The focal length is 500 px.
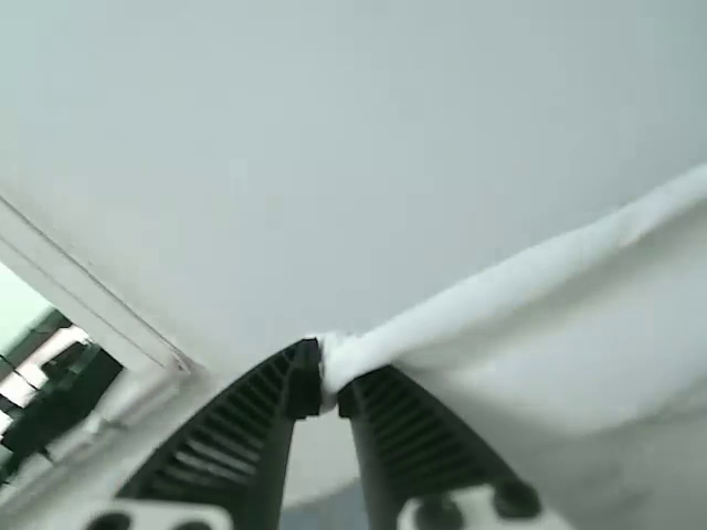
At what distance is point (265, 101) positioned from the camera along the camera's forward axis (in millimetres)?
453

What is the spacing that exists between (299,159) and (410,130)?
107 mm

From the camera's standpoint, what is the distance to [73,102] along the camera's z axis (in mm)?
471

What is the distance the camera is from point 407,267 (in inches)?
20.07

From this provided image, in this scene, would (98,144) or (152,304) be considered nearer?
(98,144)

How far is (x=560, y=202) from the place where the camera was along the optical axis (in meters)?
0.467

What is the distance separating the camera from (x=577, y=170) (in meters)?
0.452

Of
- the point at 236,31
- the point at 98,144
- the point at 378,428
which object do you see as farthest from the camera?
the point at 98,144

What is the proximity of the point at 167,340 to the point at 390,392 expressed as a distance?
538mm

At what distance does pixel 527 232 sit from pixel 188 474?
448 millimetres

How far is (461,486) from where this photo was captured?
8.3 cm

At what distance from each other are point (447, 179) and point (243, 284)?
0.794ft

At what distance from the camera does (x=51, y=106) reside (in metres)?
0.475

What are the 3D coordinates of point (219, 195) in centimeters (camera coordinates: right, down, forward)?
(-13.2, -7.0, 49.8)

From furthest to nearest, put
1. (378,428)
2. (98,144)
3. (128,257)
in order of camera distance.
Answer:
(128,257) > (98,144) > (378,428)

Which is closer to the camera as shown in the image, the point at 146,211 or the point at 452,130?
the point at 452,130

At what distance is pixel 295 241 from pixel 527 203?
229 millimetres

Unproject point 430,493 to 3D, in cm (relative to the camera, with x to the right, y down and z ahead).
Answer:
(1.3, 3.7, 8.1)

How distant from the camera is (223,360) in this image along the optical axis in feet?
1.923

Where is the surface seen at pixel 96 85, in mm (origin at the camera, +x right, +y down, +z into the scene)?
(-235, -167, 463)

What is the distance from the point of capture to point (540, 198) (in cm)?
46.6

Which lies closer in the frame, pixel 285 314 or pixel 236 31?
pixel 236 31

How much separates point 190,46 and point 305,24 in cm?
10.5
